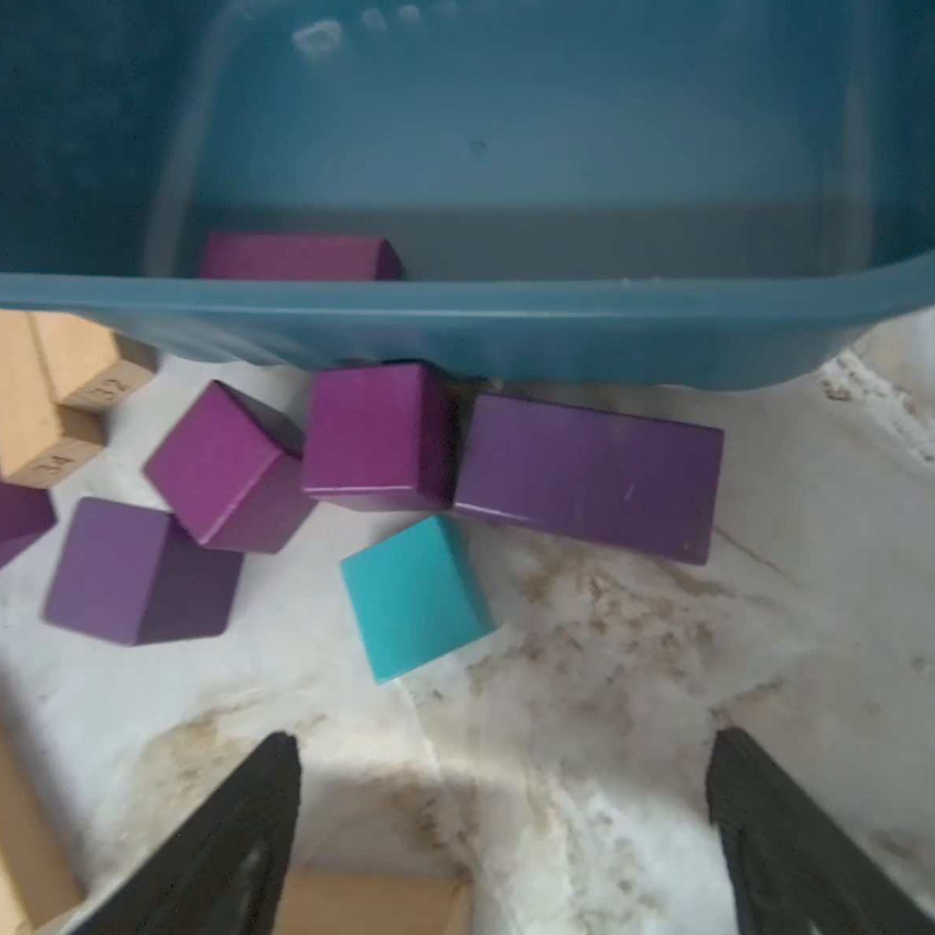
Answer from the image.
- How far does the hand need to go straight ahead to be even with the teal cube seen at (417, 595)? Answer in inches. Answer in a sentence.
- Along where the gripper points, the separation between its tips and the teal cube seen at (417, 595) is 1.5 in.
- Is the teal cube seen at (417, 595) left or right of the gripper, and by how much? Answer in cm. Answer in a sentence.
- The lateral offset of the teal cube seen at (417, 595) from the gripper fingertips is 2.3 cm left.
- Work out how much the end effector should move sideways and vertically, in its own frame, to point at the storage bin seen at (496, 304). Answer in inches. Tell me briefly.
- The gripper should go 0.1 in left and 2.7 in up.
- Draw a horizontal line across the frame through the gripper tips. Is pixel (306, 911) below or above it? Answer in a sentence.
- Pixel (306, 911) appears below the gripper tips in the frame.
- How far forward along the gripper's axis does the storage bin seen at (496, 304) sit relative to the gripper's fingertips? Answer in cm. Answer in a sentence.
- The remaining forward travel before the fingers are even with the storage bin seen at (496, 304) is 3.1 cm.
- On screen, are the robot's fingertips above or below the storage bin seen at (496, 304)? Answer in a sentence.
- The robot's fingertips appear below the storage bin seen at (496, 304) in the photo.
